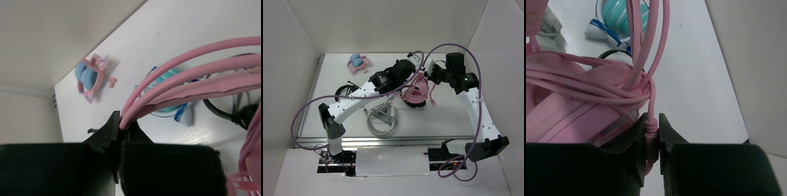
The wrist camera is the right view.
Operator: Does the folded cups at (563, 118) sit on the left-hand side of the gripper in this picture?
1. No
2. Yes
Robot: 2.
